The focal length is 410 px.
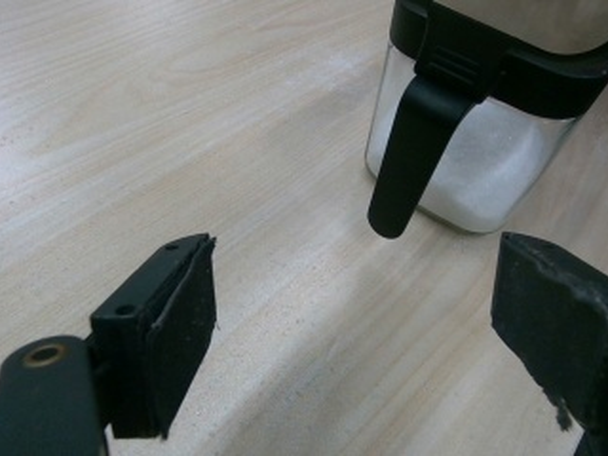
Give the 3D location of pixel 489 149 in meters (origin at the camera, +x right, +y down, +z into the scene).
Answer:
(0.067, -0.028, 0.145)

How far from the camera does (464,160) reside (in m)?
0.153

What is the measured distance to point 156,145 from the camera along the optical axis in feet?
0.665

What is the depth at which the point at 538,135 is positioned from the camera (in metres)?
0.134

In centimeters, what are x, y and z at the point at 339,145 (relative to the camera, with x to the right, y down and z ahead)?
(1.8, -4.2, 21.0)

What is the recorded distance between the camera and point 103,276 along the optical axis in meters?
0.159

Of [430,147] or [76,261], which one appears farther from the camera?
[76,261]

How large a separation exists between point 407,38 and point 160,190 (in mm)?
120

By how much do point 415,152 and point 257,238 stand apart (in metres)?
0.077

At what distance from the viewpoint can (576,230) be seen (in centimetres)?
18.5

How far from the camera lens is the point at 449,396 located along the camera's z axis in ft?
0.455

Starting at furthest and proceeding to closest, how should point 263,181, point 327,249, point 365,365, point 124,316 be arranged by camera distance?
point 263,181
point 327,249
point 365,365
point 124,316

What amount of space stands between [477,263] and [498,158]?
4.8 cm

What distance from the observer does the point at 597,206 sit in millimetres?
196

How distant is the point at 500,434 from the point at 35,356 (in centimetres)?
13.4

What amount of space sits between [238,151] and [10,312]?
0.112 meters

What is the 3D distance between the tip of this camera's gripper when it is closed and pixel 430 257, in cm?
7.1

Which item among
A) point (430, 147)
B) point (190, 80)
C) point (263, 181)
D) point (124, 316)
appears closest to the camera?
point (124, 316)

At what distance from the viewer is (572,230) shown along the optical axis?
18.5 centimetres

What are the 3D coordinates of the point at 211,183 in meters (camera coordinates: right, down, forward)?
(-0.042, -0.020, 0.190)

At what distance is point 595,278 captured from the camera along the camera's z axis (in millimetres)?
73

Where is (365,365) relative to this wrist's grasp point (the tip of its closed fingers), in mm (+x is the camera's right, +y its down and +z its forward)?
(7, 41, 31)

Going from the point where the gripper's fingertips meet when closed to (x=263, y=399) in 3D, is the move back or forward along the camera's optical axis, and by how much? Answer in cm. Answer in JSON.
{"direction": "forward", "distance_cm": 2.2}

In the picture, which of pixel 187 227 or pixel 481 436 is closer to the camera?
pixel 481 436

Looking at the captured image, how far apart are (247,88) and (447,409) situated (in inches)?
7.42

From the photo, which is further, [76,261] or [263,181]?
[263,181]

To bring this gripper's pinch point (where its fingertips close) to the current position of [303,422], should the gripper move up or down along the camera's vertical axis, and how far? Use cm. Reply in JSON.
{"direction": "down", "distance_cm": 5.5}
